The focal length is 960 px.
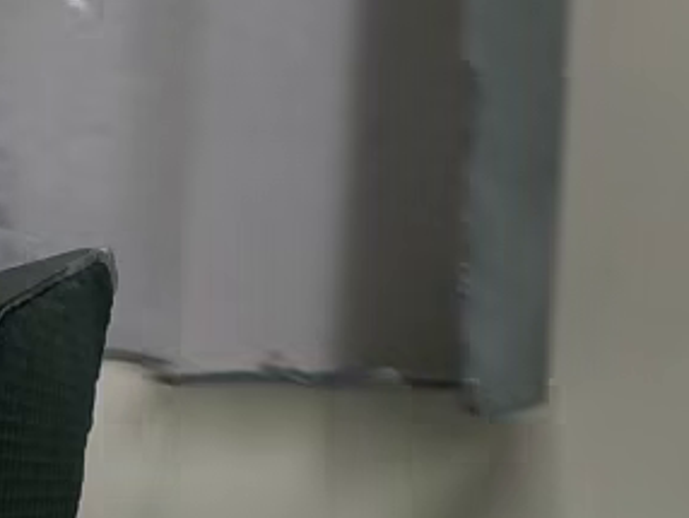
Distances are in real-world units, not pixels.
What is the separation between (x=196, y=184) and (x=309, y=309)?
2.9 cm

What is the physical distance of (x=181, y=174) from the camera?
0.156 meters

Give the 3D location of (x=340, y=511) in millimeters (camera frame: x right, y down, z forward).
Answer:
(-1, 38, 146)

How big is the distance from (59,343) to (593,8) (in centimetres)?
9.6

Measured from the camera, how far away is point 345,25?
5.87 inches

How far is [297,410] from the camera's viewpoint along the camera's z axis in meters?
0.149

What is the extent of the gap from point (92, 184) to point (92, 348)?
0.225ft

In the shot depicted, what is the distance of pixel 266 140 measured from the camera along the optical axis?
5.99 inches

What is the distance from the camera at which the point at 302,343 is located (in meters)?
0.147

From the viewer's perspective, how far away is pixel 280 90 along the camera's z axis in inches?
5.98

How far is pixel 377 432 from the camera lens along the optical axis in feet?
0.477

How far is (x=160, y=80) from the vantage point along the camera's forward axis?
158mm

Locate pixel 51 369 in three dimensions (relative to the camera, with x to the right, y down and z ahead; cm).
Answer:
(-2.6, 1.0, 8.4)

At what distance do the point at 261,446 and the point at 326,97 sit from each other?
5.6cm

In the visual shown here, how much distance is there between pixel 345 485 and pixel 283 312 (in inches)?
1.10

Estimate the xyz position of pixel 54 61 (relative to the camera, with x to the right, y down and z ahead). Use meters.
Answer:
(-0.050, -0.034, 0.162)

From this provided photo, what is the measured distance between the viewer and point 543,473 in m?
0.138

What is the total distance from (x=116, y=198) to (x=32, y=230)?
1.6cm
